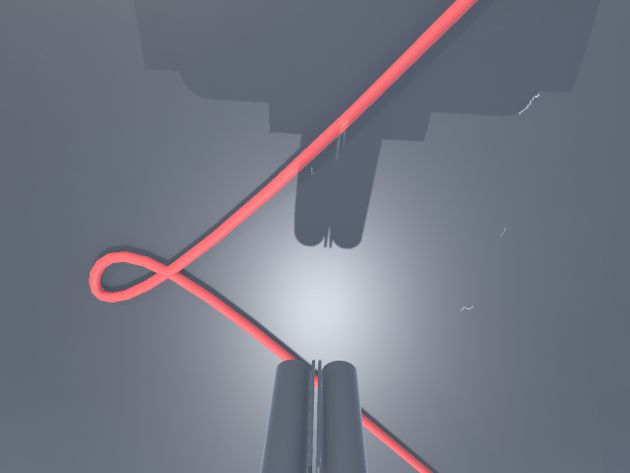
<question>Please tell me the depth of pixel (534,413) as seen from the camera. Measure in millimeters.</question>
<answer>168</answer>
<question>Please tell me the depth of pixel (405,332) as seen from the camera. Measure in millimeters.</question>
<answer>152</answer>
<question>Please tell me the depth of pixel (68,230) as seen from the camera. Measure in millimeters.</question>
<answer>141</answer>
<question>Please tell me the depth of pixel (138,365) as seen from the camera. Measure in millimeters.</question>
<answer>170</answer>
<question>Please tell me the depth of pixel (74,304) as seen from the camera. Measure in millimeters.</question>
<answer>156</answer>
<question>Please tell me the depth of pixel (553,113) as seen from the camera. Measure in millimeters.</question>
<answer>113</answer>
